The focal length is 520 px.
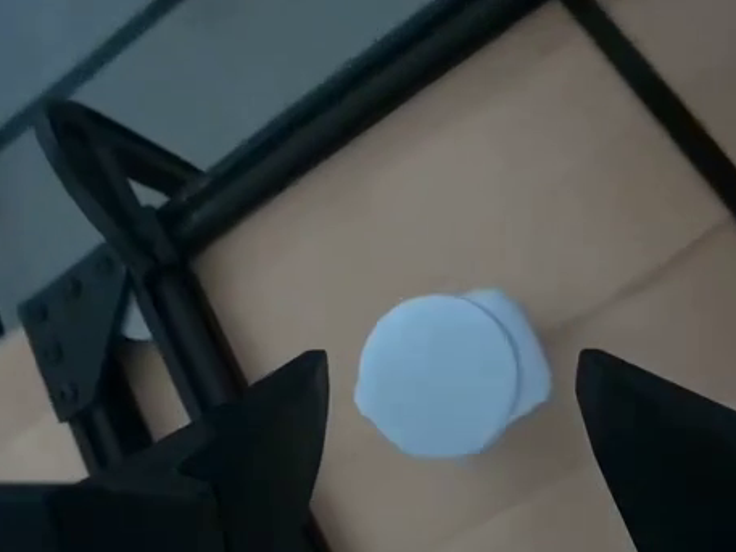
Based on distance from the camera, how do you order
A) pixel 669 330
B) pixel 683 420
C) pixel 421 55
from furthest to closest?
1. pixel 421 55
2. pixel 669 330
3. pixel 683 420

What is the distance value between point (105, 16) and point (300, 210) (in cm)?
154.7

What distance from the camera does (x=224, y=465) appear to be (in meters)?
0.063

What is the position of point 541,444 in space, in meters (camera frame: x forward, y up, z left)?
(0.179, -0.060, -0.061)

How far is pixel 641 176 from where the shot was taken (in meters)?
0.181

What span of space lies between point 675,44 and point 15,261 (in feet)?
5.282

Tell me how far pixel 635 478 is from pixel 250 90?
1.285 metres

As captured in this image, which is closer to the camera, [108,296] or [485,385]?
[485,385]

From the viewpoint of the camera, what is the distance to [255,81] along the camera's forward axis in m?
1.234

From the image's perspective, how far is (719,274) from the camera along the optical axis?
0.168 meters

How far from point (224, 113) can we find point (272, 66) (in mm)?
165

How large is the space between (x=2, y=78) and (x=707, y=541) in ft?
6.289

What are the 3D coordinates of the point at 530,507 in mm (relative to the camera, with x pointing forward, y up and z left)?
(177, -81, -57)

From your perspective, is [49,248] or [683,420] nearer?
[683,420]

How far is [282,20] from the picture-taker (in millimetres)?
1204

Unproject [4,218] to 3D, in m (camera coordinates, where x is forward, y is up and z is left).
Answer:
(1.459, 0.154, 0.968)

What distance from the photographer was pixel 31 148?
1466 mm

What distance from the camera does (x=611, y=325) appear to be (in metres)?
0.177

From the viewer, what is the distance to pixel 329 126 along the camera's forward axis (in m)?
0.214

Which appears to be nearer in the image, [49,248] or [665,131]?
[665,131]

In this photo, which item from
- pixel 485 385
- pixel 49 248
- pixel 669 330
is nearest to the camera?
pixel 485 385

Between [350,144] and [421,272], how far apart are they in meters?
0.064

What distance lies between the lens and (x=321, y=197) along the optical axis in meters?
0.221
